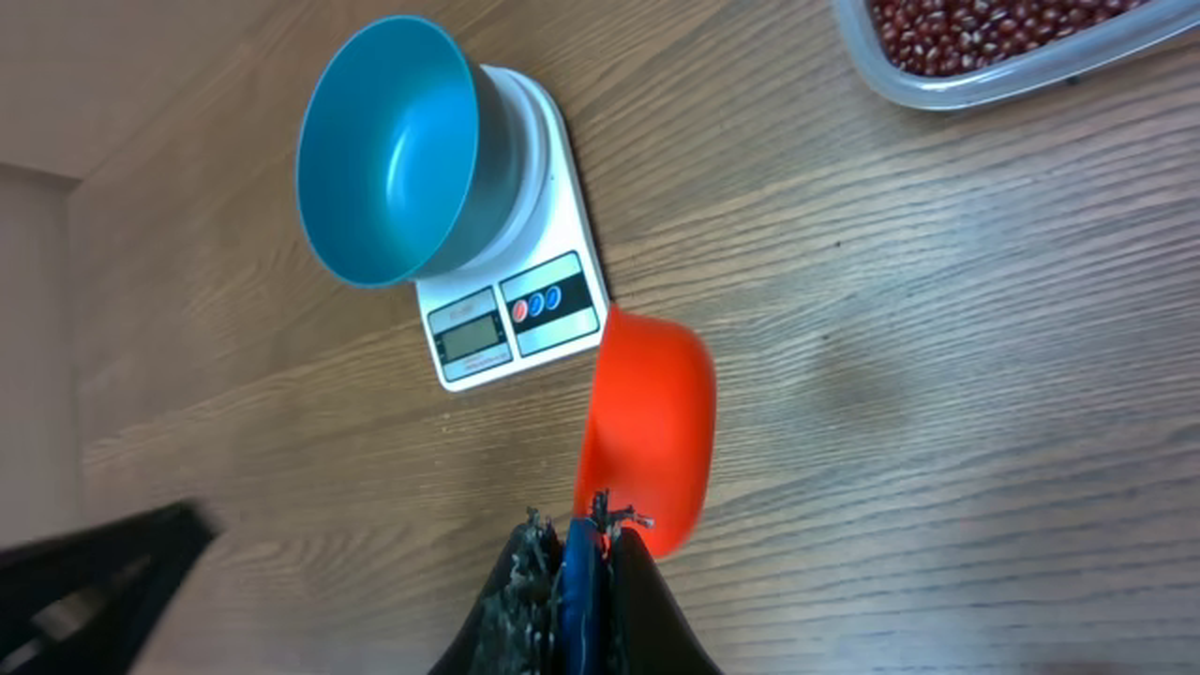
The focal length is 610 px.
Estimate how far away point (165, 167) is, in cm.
73.2
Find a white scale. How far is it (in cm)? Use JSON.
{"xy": [514, 310], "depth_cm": 42.1}
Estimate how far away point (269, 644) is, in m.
0.592
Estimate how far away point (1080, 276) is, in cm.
27.5
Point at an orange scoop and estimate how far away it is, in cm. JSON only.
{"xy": [651, 415], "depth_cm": 13.4}
